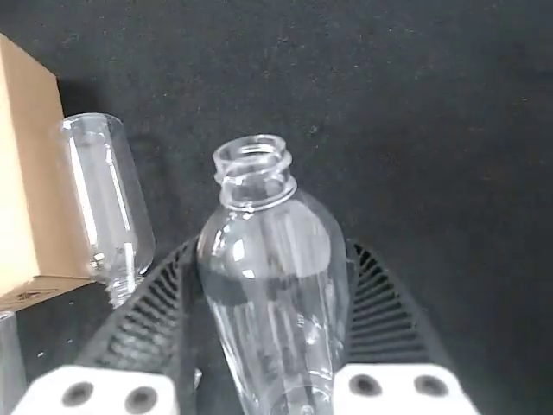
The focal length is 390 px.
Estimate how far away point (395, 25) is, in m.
0.243
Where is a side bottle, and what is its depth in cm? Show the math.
Pixel: (104, 208)
Edges: (81, 214), (144, 200)
Apparent span = sqrt((144 - 81)^2 + (214 - 200)^2) = 65 px
Actual span: about 3.6 cm
Depth = focal length * actual span / apparent span = 390 * 3.6 / 65 = 21.6 cm
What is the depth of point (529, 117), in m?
0.217
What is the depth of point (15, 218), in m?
0.200
